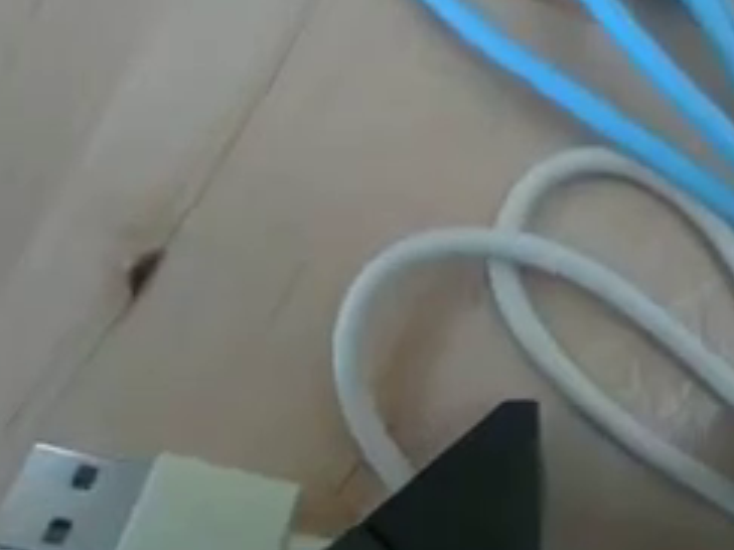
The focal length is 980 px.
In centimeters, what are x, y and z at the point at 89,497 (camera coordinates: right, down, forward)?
(-2.6, 2.1, 10.0)

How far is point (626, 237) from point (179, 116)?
47 millimetres

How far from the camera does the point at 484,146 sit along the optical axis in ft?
0.33

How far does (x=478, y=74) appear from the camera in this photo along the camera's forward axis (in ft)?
0.34

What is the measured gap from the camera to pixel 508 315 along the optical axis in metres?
0.10

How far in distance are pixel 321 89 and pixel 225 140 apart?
0.01 metres

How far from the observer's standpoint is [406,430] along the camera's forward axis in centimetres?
9.9

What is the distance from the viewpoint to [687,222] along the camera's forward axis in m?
0.10

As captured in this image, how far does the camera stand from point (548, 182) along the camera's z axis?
100mm

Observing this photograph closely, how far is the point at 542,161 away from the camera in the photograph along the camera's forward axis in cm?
10.1

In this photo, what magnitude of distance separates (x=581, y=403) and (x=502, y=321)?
0.01m

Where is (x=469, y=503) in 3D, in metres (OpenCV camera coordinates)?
(0.008, 0.018, 0.078)

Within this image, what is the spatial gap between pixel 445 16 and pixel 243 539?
55 millimetres

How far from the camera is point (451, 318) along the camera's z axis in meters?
0.10
